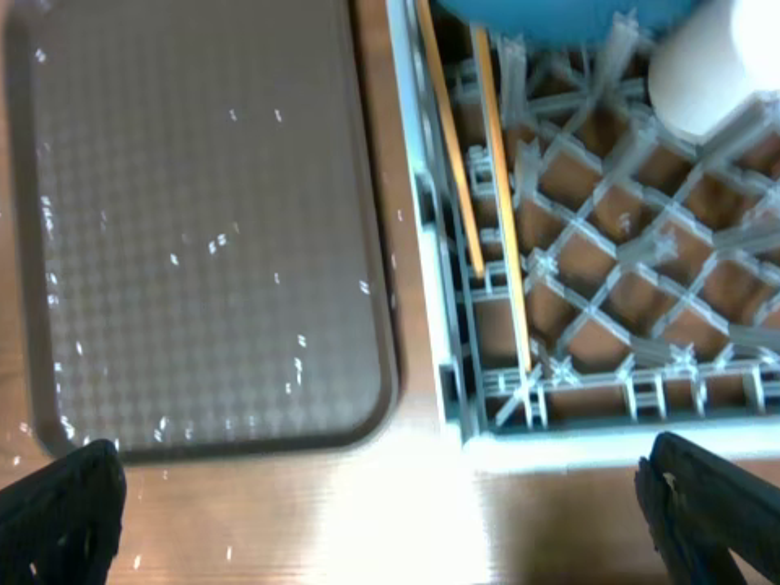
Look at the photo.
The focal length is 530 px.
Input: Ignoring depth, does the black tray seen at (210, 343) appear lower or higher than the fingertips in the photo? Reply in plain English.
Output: The black tray seen at (210, 343) is higher in the photo.
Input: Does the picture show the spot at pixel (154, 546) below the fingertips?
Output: Yes.
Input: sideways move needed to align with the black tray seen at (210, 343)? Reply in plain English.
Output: The lateral move that lines the hand up with the black tray seen at (210, 343) is 12.4 cm to the left.
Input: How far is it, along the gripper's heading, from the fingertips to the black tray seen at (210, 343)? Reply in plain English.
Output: For the fingertips to be even with the black tray seen at (210, 343), the arm must advance 26.9 cm.
